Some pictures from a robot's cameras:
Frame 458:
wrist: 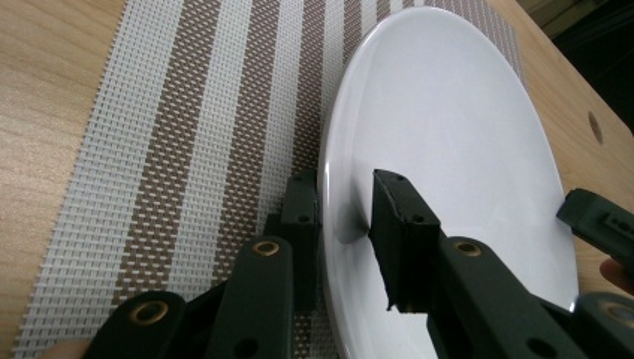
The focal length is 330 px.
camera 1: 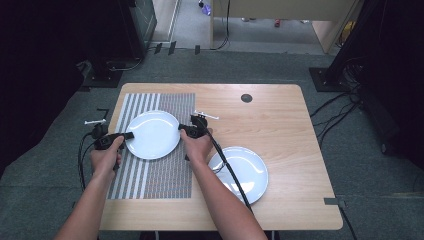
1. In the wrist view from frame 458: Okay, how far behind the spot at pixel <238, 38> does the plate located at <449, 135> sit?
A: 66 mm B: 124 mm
A: 66 mm
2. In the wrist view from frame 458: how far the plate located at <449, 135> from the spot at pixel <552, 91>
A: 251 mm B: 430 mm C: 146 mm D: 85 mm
A: 251 mm
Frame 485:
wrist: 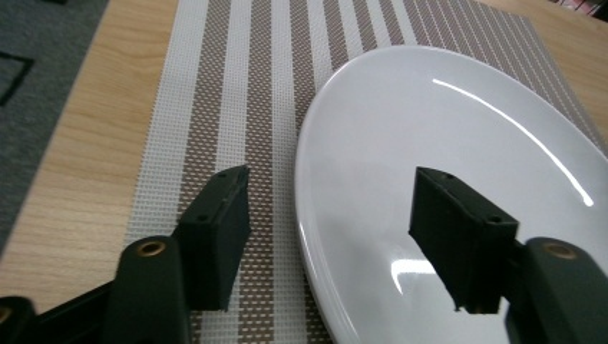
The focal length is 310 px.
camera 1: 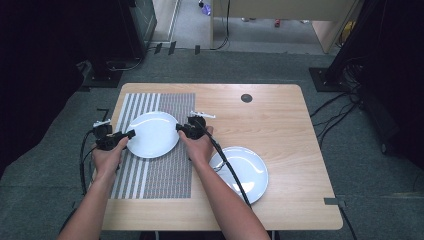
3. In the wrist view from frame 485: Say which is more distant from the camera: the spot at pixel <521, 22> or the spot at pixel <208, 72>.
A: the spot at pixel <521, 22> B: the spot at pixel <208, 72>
A: the spot at pixel <521, 22>
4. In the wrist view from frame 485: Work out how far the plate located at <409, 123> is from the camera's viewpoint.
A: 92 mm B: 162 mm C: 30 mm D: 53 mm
B: 162 mm
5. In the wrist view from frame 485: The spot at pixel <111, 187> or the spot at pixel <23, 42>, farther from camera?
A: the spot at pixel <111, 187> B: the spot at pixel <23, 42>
B: the spot at pixel <23, 42>
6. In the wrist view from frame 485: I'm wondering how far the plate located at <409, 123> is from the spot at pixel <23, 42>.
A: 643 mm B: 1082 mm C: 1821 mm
B: 1082 mm
